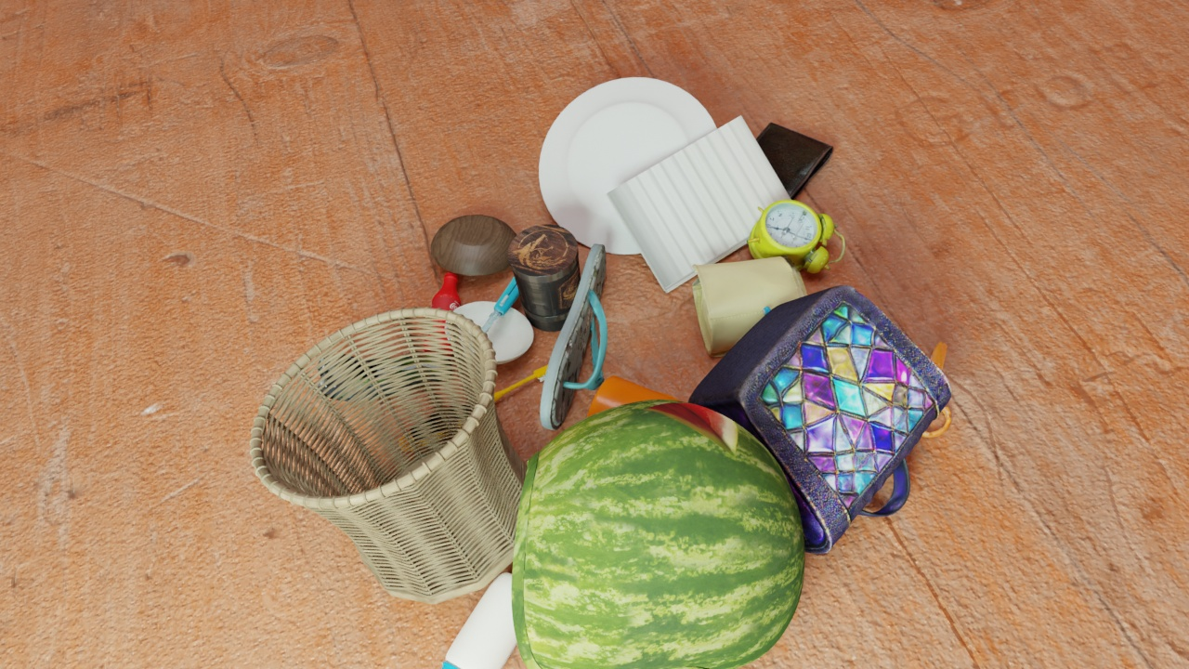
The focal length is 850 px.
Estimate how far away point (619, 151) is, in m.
1.10
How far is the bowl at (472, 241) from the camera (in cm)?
109.4
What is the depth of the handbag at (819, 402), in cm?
83.8
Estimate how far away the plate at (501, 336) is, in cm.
100.8
